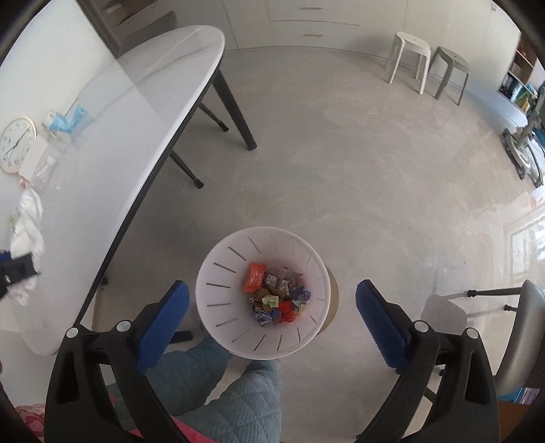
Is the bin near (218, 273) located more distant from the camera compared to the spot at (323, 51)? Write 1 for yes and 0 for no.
0
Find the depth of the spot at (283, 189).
about 39.7 inches
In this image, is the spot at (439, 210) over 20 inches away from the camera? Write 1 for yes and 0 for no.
1
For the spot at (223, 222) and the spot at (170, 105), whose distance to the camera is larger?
the spot at (223, 222)
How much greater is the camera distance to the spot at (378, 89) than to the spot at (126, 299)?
about 8.1 inches
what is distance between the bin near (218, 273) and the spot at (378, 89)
about 62.7 inches
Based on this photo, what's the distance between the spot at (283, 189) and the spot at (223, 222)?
about 13.0 inches
